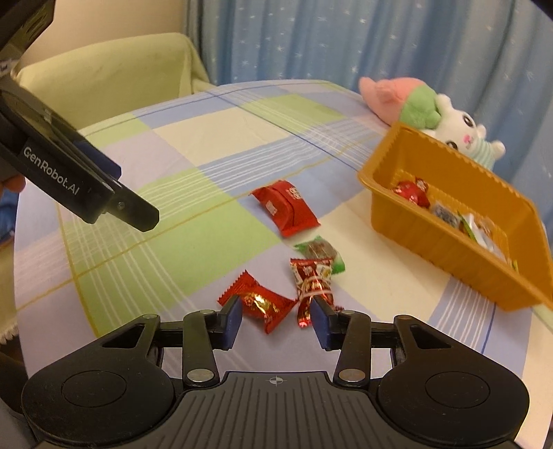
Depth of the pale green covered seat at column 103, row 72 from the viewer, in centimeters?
79.7 cm.
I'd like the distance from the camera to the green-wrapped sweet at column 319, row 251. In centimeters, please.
21.0 cm.
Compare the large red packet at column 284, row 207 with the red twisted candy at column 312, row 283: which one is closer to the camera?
The red twisted candy.
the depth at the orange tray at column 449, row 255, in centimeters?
21.0 cm.
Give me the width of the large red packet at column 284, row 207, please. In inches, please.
1.4 in.
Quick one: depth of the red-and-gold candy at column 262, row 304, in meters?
0.168 m.
